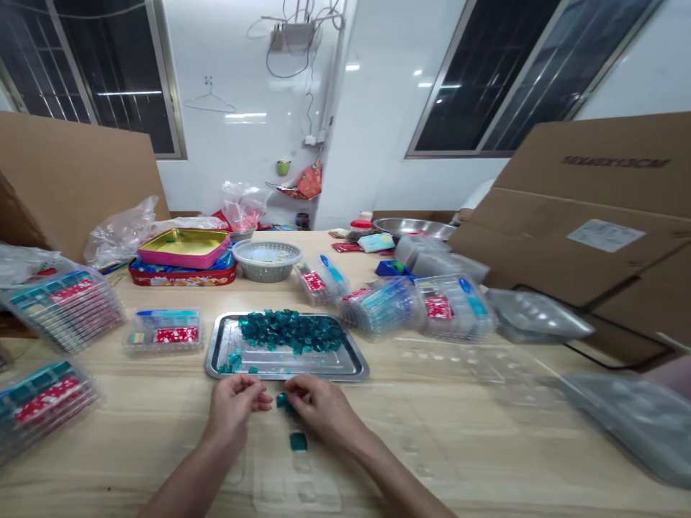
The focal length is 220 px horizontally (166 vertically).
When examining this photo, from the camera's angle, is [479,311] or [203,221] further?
[203,221]

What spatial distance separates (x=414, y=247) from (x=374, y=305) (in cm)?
48.3

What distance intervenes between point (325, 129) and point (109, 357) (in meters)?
1.985

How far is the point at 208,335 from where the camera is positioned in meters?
0.445

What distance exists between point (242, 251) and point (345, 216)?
1.428m

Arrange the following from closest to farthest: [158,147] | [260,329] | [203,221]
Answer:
1. [260,329]
2. [203,221]
3. [158,147]

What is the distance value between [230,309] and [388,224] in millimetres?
1037

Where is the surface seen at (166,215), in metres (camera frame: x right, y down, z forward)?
(-0.903, -0.317, 0.942)

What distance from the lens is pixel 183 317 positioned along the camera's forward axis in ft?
1.299

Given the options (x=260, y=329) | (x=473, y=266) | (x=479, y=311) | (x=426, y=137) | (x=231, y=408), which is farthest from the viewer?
(x=426, y=137)

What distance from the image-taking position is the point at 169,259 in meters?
0.533

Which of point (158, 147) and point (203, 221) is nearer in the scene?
point (203, 221)

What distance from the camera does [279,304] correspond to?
2.060 ft

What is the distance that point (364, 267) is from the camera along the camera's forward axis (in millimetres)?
961

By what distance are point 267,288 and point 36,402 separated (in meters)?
0.561

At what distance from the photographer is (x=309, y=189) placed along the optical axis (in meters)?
1.775

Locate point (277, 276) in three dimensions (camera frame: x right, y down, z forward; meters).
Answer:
(-0.202, 0.074, 0.697)

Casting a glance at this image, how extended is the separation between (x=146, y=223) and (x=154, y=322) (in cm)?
46.7

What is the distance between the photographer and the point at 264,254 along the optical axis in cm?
75.6

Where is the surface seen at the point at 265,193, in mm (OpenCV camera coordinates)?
(-321, -373, 914)

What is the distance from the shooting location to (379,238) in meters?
1.099

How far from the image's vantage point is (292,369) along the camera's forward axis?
0.442 metres
